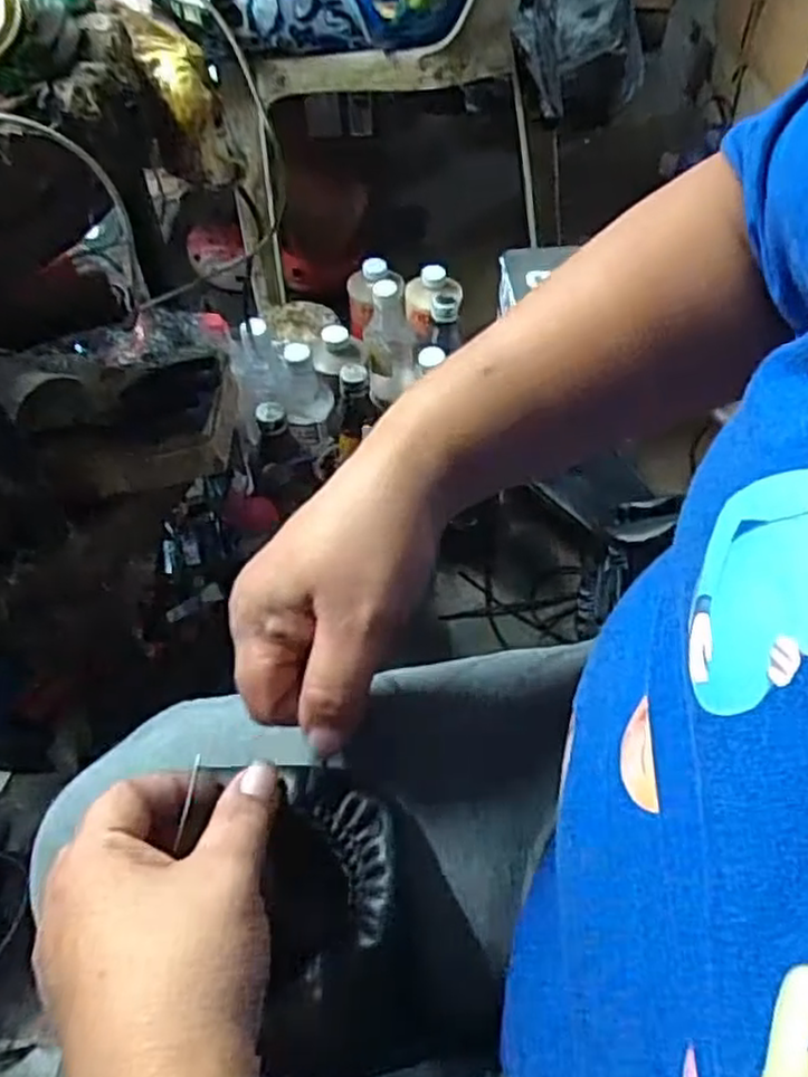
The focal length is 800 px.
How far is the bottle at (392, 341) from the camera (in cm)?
99.9
